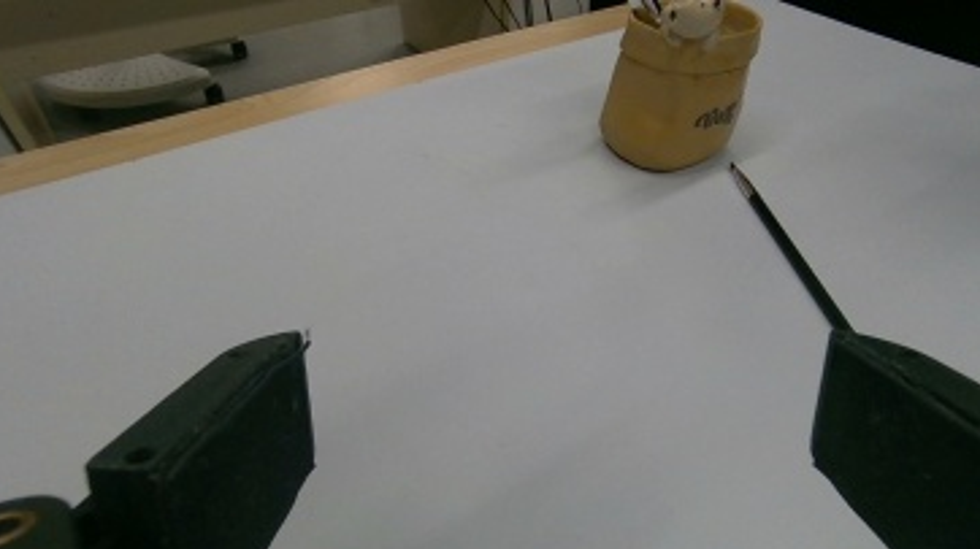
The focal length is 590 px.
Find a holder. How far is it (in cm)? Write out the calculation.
Pixel: (678, 85)
Edge pixels: (615, 65), (740, 100)
Apparent span = √((740 − 615)² + (100 − 65)²) = 130 px
Actual span ≈ 7.5 cm
Depth = focal length × actual span / apparent span = 590 × 7.5 / 130 = 34.0 cm
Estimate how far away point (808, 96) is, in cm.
43.5
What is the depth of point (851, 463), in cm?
8.8
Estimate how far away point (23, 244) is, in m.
0.304
